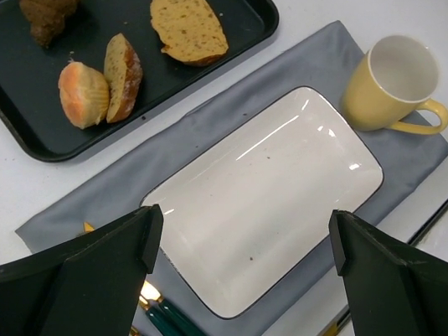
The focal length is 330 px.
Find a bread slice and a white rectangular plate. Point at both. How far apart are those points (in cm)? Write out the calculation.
Bread slice: at (188, 24), depth: about 39.7 cm
White rectangular plate: at (266, 185), depth: about 37.6 cm
Difference across the image: about 21.7 cm
Depth difference = 39.7 - 37.6 = 2.1 cm
Distance = sqrt(difference across the image^2 + depth difference^2) = sqrt(21.7^2 + 2.1^2) = 21.8 cm
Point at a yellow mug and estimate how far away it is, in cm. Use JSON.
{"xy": [391, 81], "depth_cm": 38.8}
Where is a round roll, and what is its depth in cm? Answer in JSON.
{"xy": [83, 93], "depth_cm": 32.1}
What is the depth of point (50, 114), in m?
0.367
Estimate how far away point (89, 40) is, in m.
0.395
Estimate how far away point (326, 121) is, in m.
0.394
